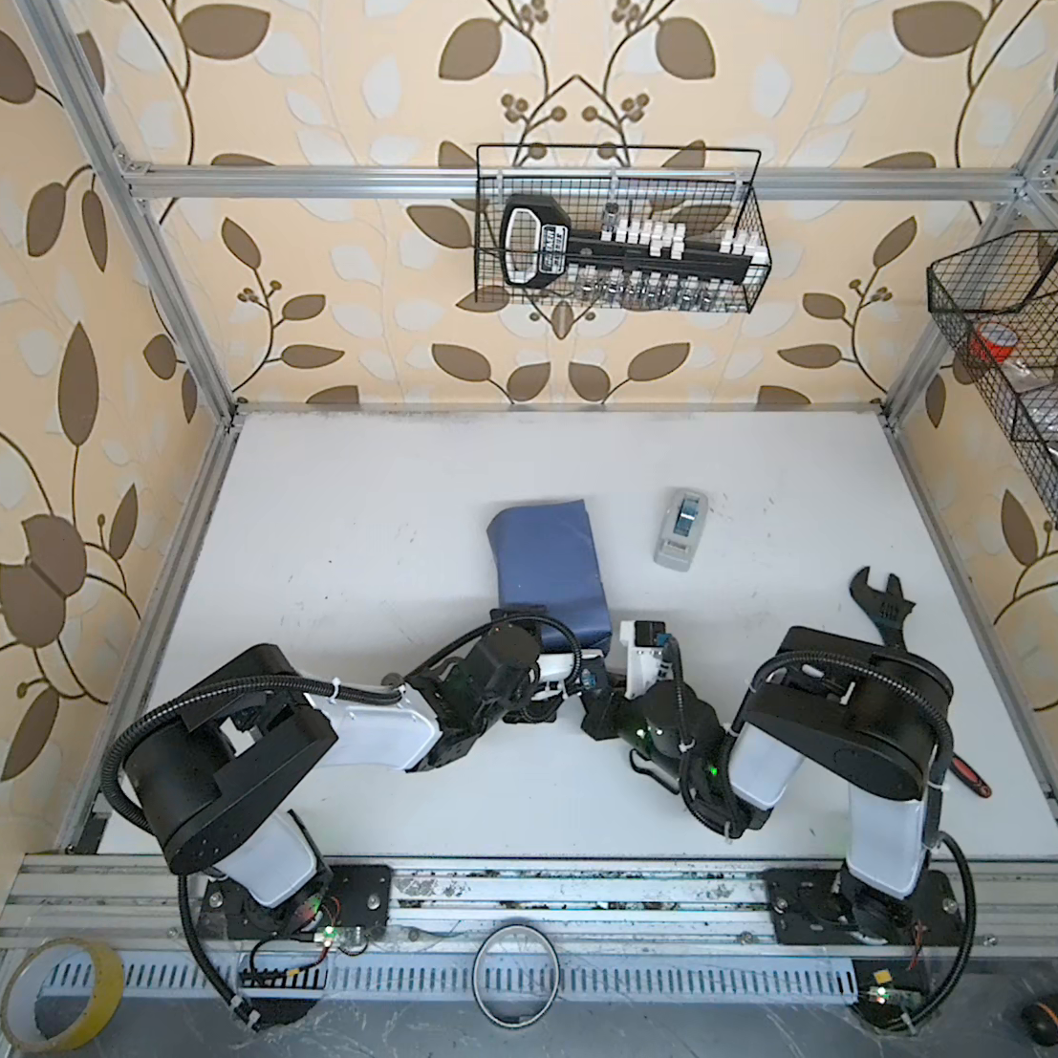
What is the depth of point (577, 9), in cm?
78.9
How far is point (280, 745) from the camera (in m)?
0.46
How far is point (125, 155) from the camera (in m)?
0.92
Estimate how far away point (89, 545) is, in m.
0.90
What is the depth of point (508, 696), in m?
0.72
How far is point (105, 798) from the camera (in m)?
0.45
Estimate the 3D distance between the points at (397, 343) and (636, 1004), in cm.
92.9
